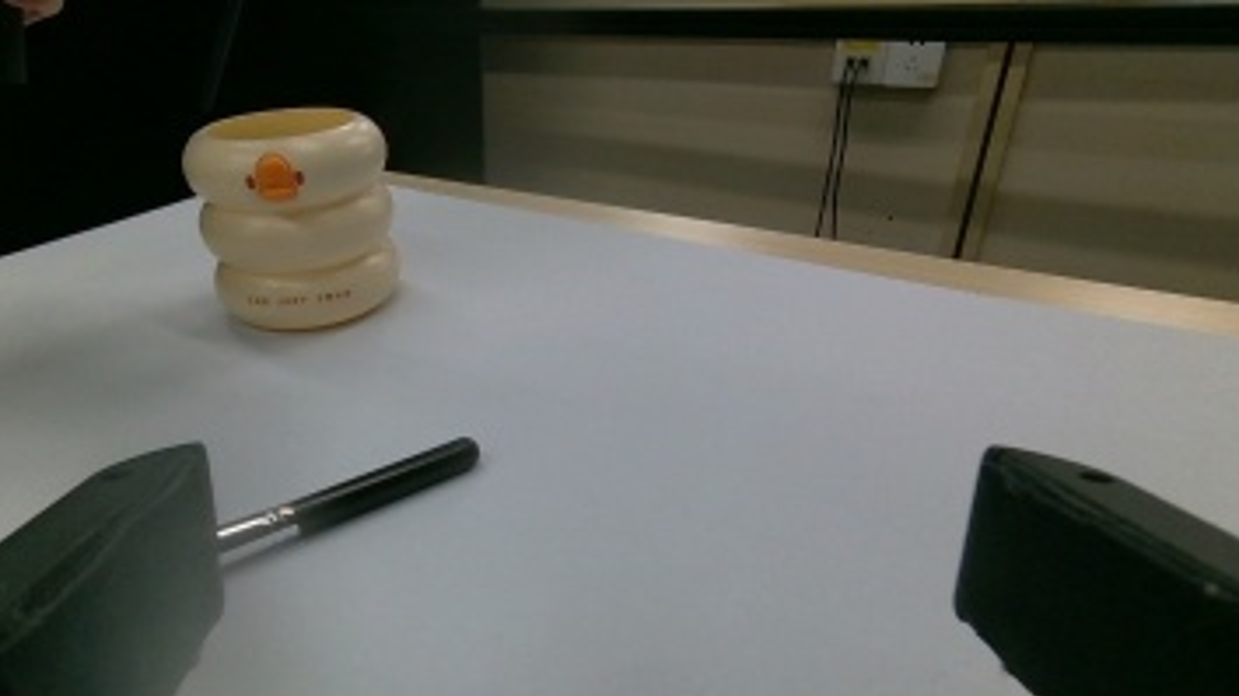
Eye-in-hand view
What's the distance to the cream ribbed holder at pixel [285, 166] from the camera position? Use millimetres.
354 millimetres
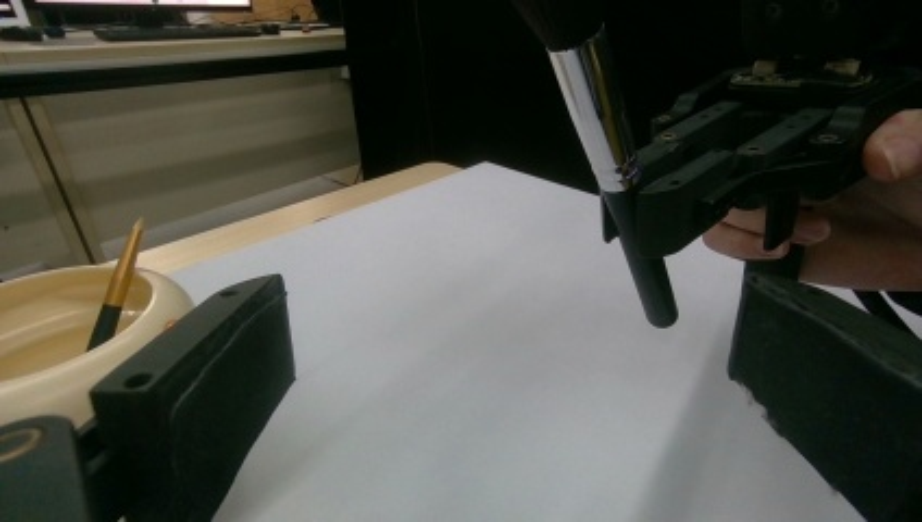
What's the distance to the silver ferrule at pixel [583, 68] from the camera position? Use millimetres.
111 millimetres
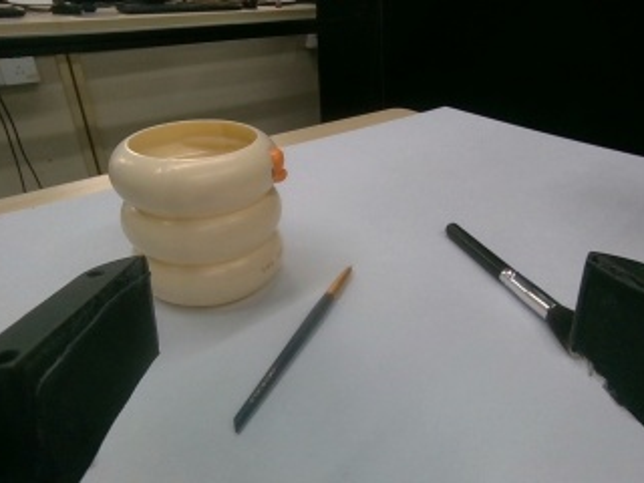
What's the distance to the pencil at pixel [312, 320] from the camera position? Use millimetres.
268 millimetres
